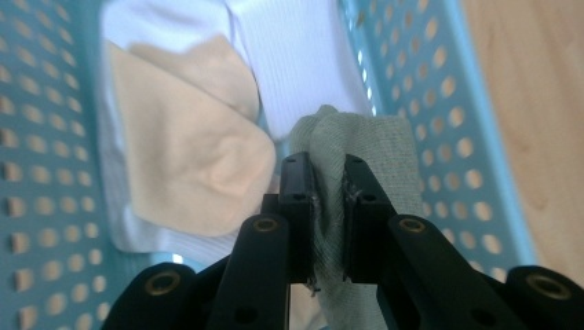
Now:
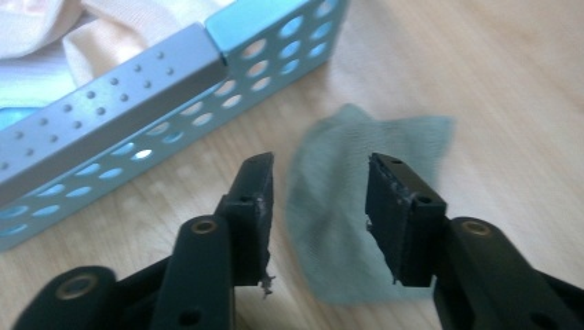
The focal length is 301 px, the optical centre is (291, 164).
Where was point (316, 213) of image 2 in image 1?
out of view
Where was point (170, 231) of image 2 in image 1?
out of view
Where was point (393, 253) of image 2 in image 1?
on the gripper
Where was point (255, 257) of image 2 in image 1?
on the gripper
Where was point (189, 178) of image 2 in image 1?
out of view
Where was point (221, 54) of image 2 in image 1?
out of view
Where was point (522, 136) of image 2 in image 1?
out of view
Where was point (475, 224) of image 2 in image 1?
on the gripper
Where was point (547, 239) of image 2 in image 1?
out of view
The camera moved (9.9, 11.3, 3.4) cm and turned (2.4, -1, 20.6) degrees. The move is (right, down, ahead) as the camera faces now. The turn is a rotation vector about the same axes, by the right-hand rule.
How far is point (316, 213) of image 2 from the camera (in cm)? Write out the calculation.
Same point in image 1: out of view, so can't triangulate
Depth ~ 14.5 cm
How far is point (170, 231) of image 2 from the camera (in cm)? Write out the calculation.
Same point in image 1: out of view, so can't triangulate
Depth ~ 14.4 cm
